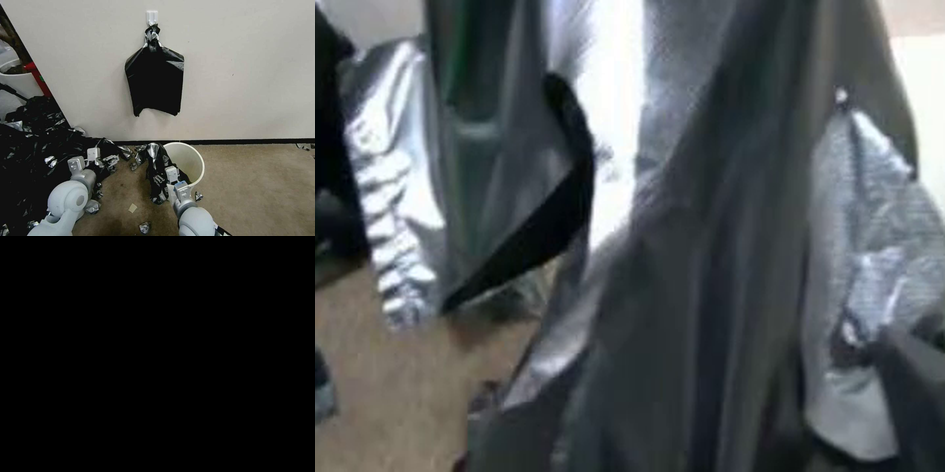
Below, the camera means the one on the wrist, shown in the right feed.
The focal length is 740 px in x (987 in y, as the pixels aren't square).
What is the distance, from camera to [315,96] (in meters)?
0.490

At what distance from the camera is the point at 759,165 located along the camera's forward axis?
0.394 feet

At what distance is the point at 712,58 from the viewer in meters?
0.124

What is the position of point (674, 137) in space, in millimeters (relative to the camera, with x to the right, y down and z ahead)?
(7, -11, 120)

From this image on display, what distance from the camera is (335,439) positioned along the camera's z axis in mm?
501

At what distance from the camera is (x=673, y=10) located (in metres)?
0.128

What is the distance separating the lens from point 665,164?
0.118m

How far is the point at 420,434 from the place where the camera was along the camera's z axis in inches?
19.83

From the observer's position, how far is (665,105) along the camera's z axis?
0.400ft

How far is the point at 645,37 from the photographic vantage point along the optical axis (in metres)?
0.127
